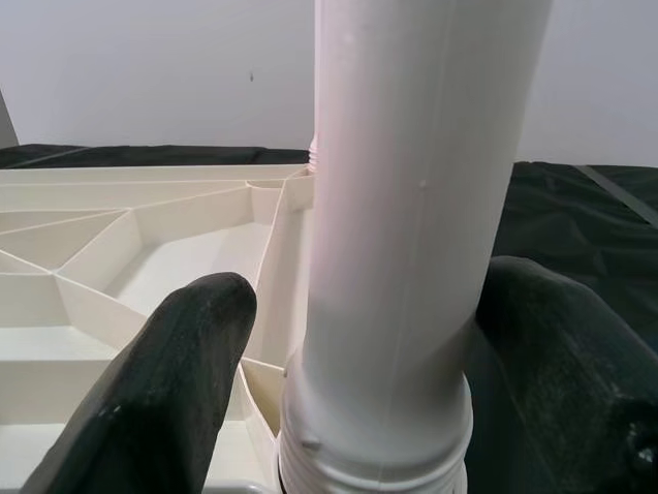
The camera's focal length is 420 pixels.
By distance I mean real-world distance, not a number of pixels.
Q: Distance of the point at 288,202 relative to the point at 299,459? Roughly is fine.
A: 26 cm
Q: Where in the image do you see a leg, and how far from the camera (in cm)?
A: 412,206, 6 cm
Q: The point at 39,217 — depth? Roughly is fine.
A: 30 cm
